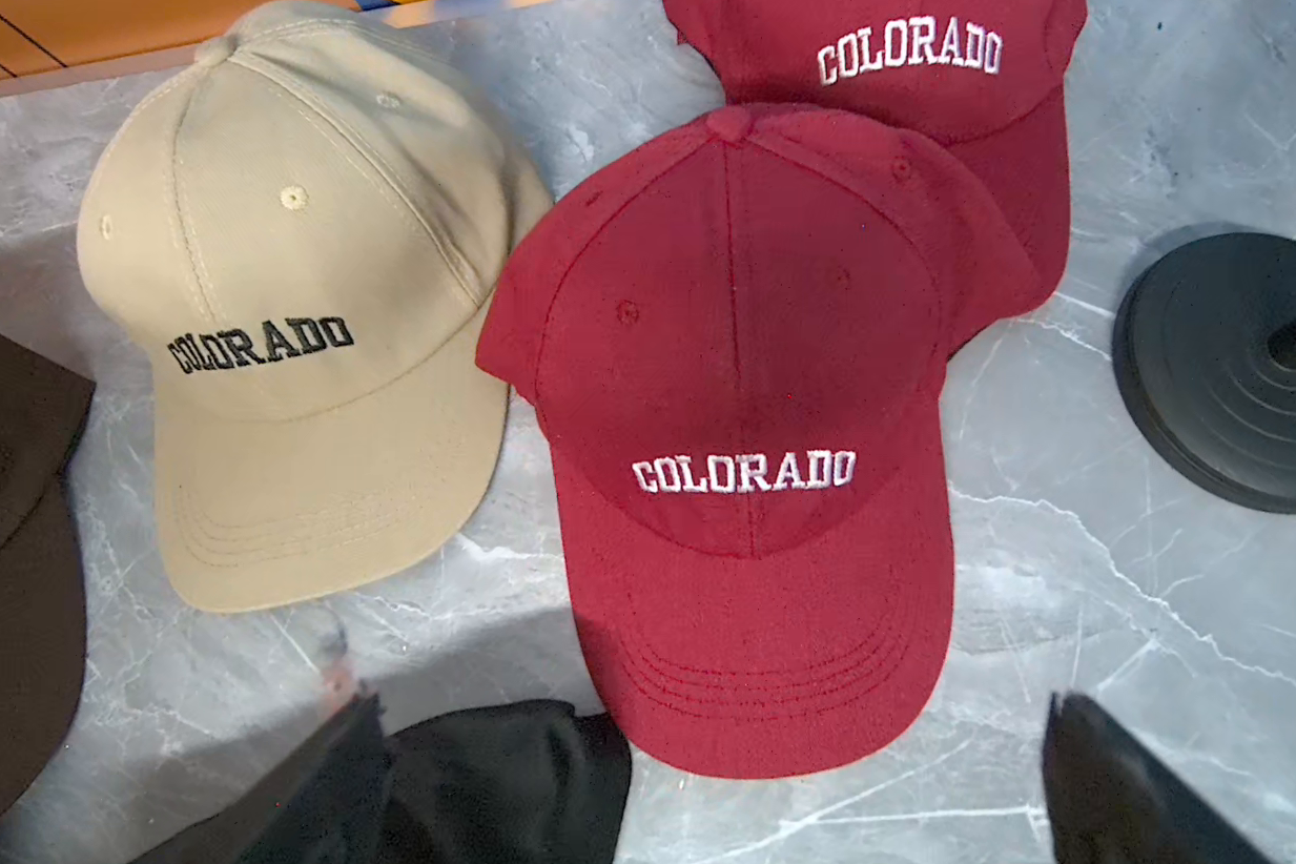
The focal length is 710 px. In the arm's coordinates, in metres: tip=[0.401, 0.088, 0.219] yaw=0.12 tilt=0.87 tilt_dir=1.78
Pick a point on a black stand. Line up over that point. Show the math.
Black stand: pixel (1266, 356)
Spot straight below the gripper: (769, 686)
Gap right in the image ≈ 0.207 m
Gap up in the image ≈ 0.118 m
Image right, in the arm's axes = (cos(yaw), sin(yaw)) = (cos(0.12), sin(0.12)) = (0.993, 0.120)
Image up, in the arm's axes = (-sin(yaw), cos(yaw)) = (-0.120, 0.993)
Move = gap right × image right + gap up × image up = 0.207 × (0.993, 0.120) + 0.118 × (-0.120, 0.993) = (0.191, 0.142) m
New position = tip + move = (0.401, 0.088) + (0.191, 0.142) = (0.592, 0.230) m
Length of the move = √(0.191² + 0.142²) = 0.238 m
Lined up before moving (within 0.02 m)? 0.238 ≥ 0.02, so no
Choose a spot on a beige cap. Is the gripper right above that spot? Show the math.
Beige cap: pixel (312, 199)
Spot straight below the gripper: (769, 686)
Gap right in the image ≈ -0.177 m
Gap up in the image ≈ 0.164 m
Image right, in the arm's axes = (cos(yaw), sin(yaw)) = (cos(0.12), sin(0.12)) = (0.993, 0.120)
Image up, in the arm's axes = (-sin(yaw), cos(yaw)) = (-0.120, 0.993)
Move = gap right × image right + gap up × image up = -0.177 × (0.993, 0.120) + 0.164 × (-0.120, 0.993) = (-0.195, 0.142) m
New position = tip + move = (0.401, 0.088) + (-0.195, 0.142) = (0.206, 0.230) m
Length of the move = √((-0.195)² + 0.142²) = 0.241 m
Lined up (within 0.02 m)? 0.241 ≥ 0.02, so no
